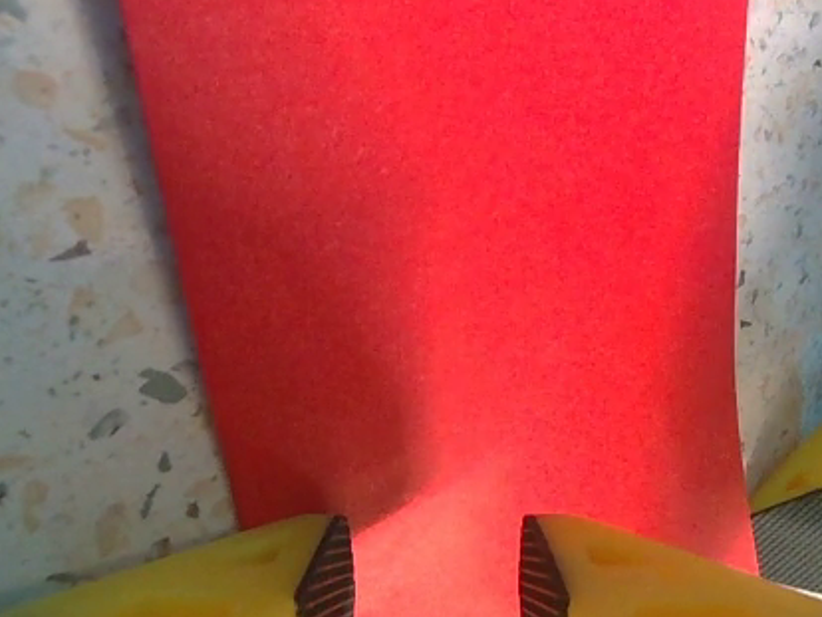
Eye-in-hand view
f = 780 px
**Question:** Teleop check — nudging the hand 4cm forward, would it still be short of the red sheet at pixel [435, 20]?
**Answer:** no

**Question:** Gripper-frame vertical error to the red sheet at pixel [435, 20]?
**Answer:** up by 5.9cm

